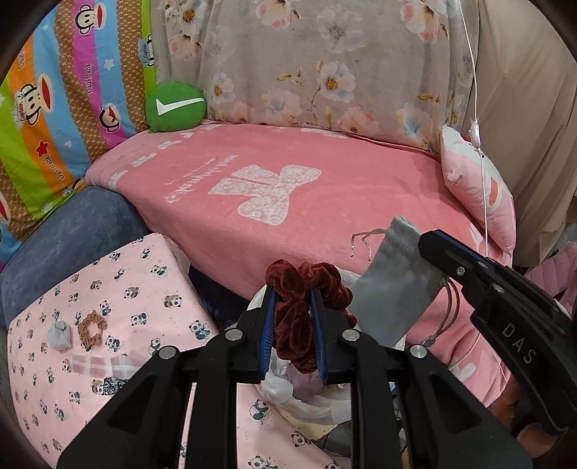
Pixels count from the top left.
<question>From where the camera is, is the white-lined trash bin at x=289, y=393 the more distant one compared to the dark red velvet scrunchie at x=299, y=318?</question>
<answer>Yes.</answer>
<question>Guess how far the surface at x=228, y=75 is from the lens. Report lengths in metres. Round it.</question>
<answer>0.80 meters.</answer>
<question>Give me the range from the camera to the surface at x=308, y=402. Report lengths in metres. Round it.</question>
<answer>0.23 meters.</answer>
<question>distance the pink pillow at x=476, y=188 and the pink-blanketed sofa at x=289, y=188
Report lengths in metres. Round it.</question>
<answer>0.50 meters.</answer>
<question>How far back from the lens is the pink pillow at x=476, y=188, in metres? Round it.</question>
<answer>0.42 meters.</answer>
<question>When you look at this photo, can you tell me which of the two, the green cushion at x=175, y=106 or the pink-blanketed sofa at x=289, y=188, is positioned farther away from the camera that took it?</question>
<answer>The green cushion.</answer>
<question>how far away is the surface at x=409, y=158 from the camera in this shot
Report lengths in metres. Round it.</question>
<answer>0.71 meters.</answer>
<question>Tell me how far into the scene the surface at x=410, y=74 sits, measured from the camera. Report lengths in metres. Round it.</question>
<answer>0.56 meters.</answer>
